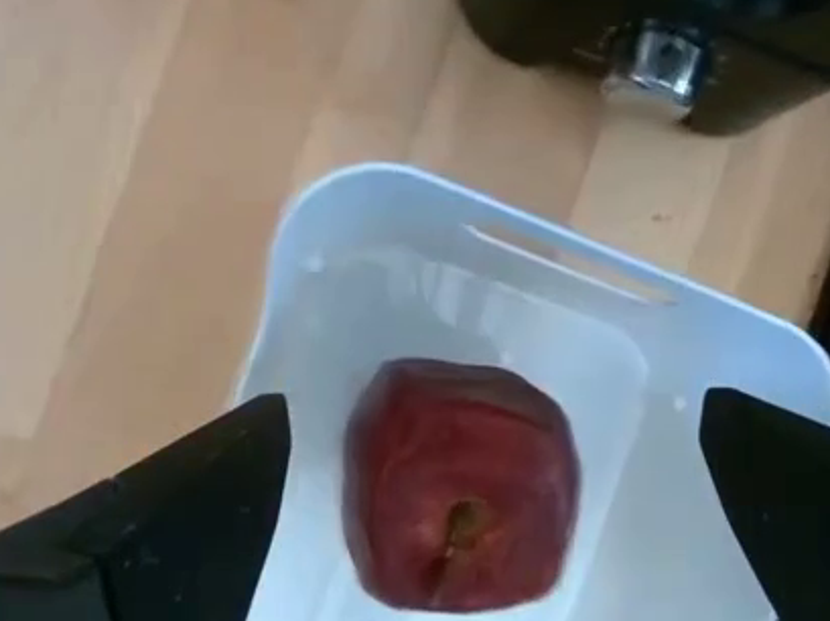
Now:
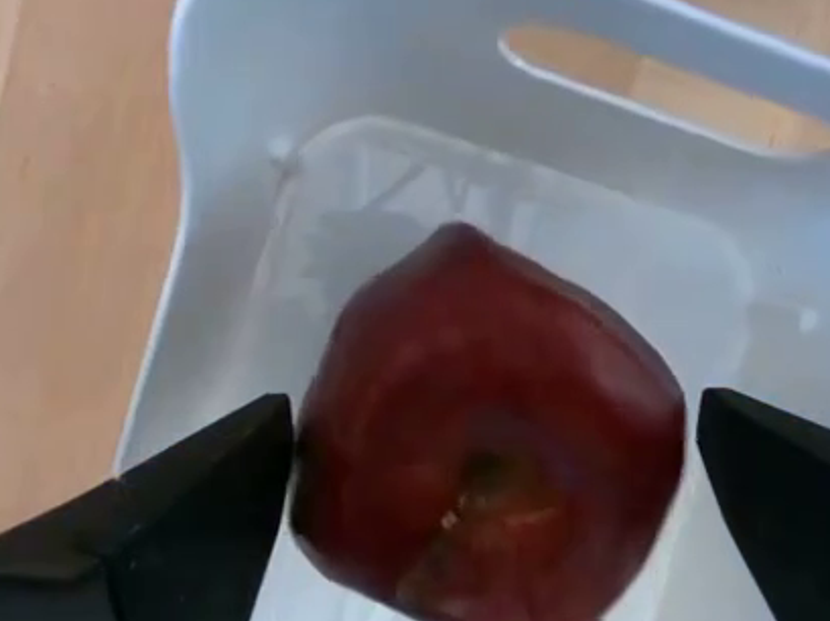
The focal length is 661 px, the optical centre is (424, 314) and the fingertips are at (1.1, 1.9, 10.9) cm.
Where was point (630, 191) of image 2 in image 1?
[563, 304]
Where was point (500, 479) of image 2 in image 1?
[471, 513]
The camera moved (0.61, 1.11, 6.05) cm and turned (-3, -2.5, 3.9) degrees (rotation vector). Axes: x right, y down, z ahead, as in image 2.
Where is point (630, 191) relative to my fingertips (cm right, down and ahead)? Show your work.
Match in image 1: (563, 304)
Lens distortion: small
Corrected for the turn = (563, 304) rotated by (3, 2.5, -3.9) degrees = (592, 259)
Parallax in y = 259 − 191 = 68 px
Pixels from centre = 259 − 314 = -55 px
Depth = (focal length × move down − pixels from centre × move ahead) ÷ parallax = (661 × 1.11 − (-55) × 6.05) ÷ 68 = (733.71 − (-332.75)) ÷ 68 = 1066.46 ÷ 68 = 15.7 cm
Right of the camera = (x − centre x) × depth ÷ focal length = (630 − 424) × 15.7 ÷ 661 = 4.9 cm
Down from the camera = (y − centre y) × depth ÷ focal length = (191 − 314) × 15.7 ÷ 661 = -2.9 cm
Offset = (right, down, depth) − fingertips = (4.9, -2.9, 15.7) − (1.1, 1.9, 10.9) = (3.8, -4.8, 4.8) cm
Would the fingertips close on that exact spot? no
